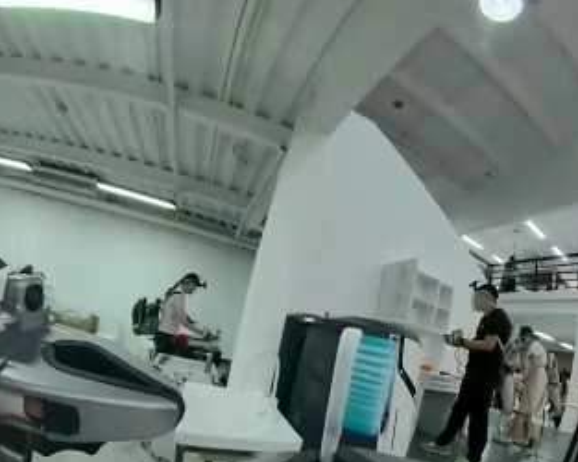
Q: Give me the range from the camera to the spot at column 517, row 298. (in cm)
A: 454 cm.
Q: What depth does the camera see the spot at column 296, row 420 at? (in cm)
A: 132 cm.
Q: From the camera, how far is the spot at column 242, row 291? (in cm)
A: 523 cm.
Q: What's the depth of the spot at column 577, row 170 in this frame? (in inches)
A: 163 in.
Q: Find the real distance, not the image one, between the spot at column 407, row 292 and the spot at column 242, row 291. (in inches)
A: 132 in.
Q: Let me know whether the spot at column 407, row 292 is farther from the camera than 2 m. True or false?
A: True.
